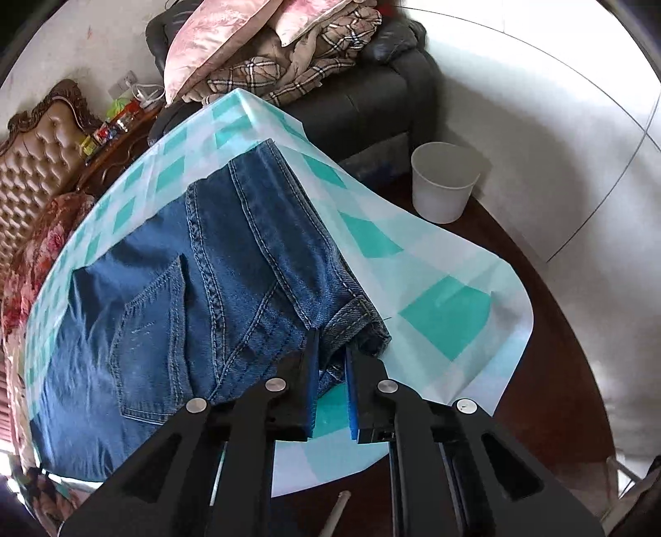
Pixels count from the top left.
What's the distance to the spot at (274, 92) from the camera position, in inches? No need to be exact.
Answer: Looks like 21 in.
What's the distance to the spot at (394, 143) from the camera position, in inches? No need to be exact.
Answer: Looks like 28 in.
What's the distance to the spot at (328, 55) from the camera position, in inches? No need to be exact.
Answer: Looks like 20 in.
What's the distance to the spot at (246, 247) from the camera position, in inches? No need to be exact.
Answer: Looks like 6 in.
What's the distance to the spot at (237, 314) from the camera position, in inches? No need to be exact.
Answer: Looks like 6 in.
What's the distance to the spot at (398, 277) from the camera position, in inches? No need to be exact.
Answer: Looks like 8 in.
